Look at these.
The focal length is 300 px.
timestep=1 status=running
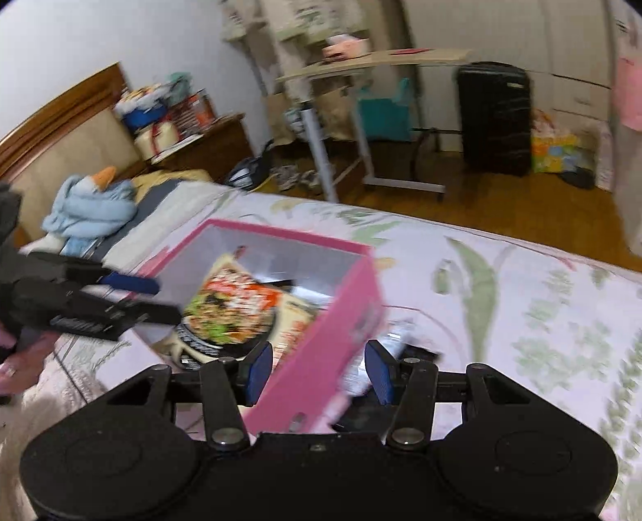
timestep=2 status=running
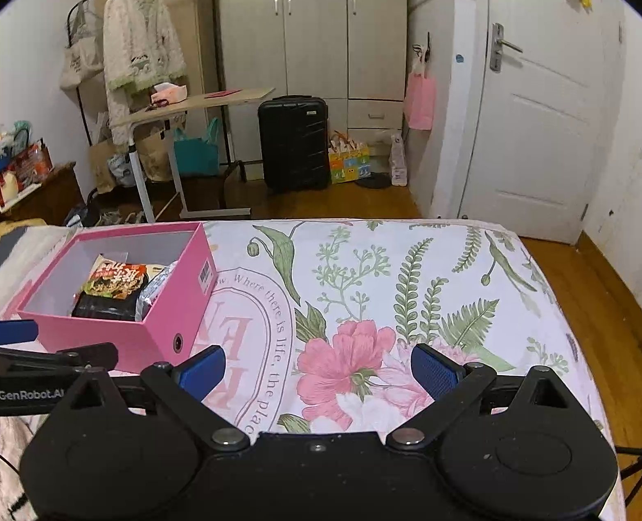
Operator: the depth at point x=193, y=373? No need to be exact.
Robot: The camera is 9 centimeters from point x=193, y=373.
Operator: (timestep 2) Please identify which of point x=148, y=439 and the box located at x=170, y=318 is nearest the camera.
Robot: Going with point x=148, y=439.
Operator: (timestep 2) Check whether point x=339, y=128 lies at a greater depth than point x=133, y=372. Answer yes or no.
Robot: yes
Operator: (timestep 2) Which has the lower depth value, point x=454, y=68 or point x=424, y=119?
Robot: Point x=454, y=68, it seems.
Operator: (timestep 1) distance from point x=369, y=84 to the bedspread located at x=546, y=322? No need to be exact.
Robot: ~163 centimeters
